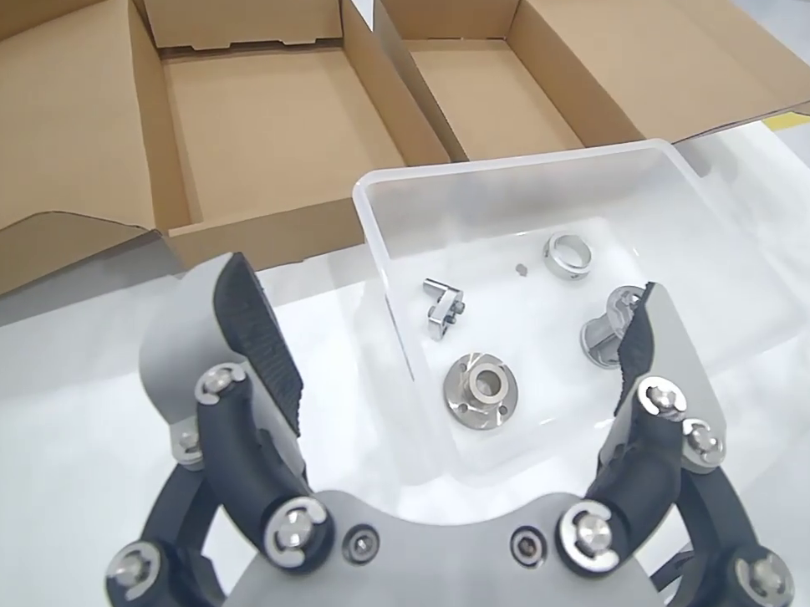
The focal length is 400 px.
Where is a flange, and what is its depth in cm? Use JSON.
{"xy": [483, 390], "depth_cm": 29.8}
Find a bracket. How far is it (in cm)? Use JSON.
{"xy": [439, 311], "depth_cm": 31.8}
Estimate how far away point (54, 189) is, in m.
0.27
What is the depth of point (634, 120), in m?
0.42
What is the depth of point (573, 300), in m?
0.37
